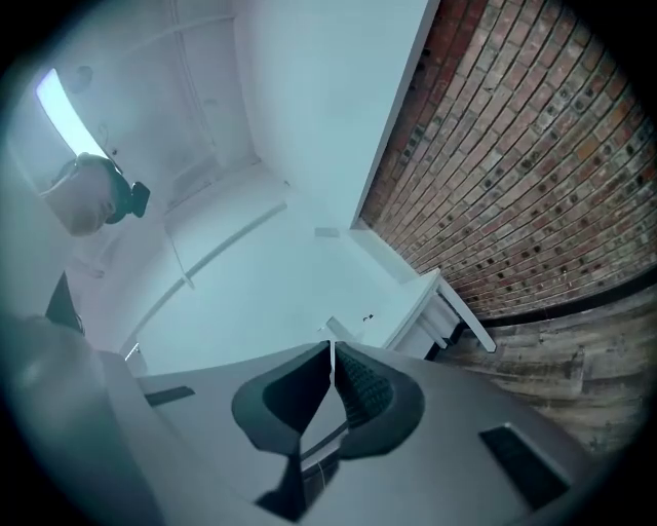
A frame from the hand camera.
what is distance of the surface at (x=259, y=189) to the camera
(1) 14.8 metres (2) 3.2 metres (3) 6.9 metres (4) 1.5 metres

(4) 1.5 metres

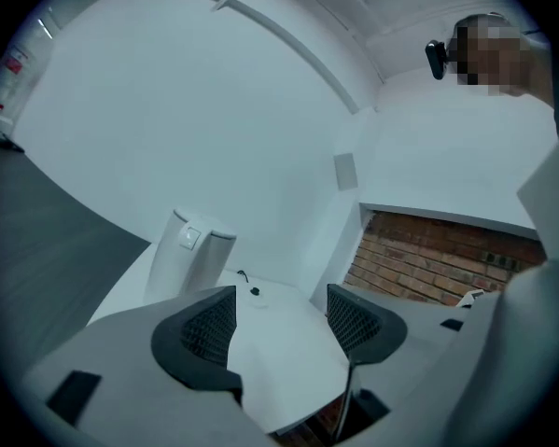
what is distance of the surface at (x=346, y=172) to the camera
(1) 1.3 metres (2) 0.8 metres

(2) 0.8 metres

